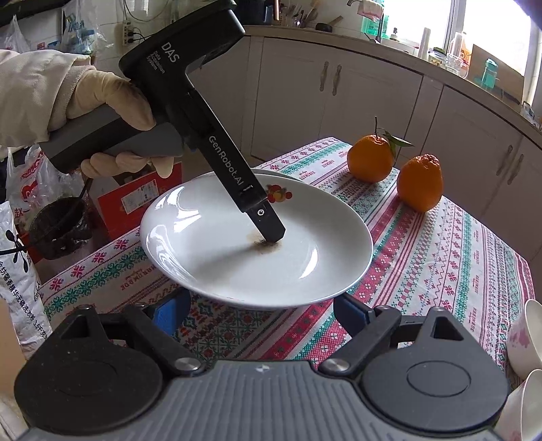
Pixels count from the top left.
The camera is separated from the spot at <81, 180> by 32.7 inches.
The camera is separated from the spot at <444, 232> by 13.0 inches.
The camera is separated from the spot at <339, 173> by 16.1 inches.
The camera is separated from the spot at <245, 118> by 50.5 inches.
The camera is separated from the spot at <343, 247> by 6.8 inches.
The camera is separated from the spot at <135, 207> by 28.9 inches.
